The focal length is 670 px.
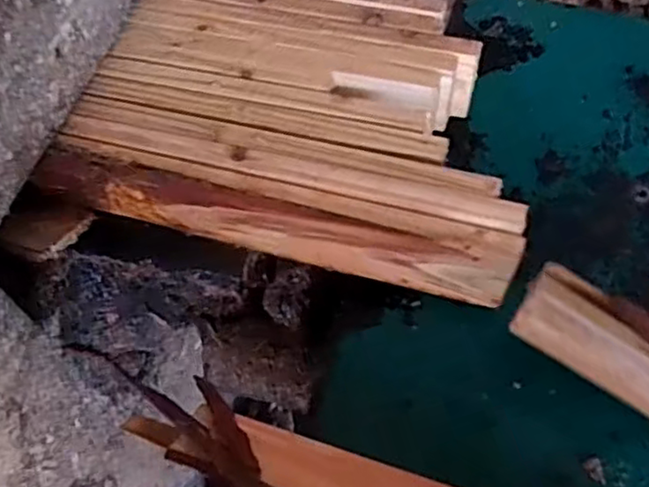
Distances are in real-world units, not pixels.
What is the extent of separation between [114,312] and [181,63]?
9.04 inches

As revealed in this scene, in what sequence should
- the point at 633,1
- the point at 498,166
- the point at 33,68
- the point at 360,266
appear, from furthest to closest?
the point at 633,1, the point at 498,166, the point at 360,266, the point at 33,68

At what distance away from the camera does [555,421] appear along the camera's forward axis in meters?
0.49

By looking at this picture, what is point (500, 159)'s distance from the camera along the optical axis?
0.62 m

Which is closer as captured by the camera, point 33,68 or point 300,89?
point 33,68

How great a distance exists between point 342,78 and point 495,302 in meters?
0.22

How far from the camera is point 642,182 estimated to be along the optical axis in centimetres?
60.1

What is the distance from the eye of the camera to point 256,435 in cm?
47.5

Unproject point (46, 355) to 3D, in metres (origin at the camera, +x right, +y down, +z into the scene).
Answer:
(-0.233, 0.094, 0.558)

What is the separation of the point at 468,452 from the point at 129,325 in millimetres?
325

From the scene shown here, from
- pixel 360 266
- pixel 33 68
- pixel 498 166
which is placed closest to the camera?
pixel 33 68

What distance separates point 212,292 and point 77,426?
0.692 ft

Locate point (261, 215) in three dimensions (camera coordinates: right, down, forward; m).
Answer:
(-0.048, -0.021, 0.508)

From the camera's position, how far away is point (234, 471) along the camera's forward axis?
1.443 feet

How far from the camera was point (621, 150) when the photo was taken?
0.62m

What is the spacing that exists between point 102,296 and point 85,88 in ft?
0.59

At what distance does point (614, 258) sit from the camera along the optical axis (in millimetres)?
561

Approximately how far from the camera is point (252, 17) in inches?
23.40

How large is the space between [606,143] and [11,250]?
0.53 m

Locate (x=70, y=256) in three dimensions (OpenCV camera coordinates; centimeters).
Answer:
(-21.6, 1.1, 56.5)

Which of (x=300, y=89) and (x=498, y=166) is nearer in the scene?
(x=300, y=89)

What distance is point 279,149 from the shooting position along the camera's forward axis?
0.51 m

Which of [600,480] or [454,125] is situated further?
[454,125]
